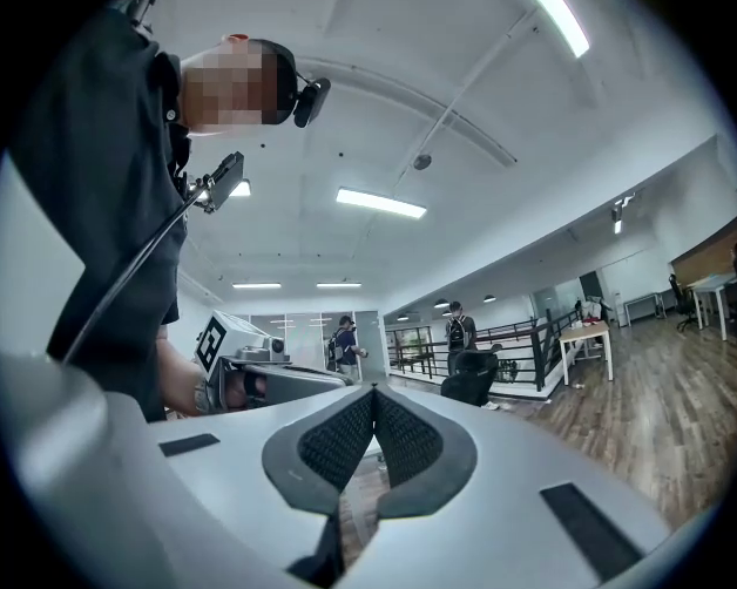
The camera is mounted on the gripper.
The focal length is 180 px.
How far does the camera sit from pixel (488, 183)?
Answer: 2.33 m
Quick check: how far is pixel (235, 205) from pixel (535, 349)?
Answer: 5.36 m
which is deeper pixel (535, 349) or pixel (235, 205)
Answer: Pixel (235, 205)
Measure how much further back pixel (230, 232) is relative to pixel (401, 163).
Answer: 0.87 m
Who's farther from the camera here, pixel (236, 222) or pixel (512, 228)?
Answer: Pixel (236, 222)
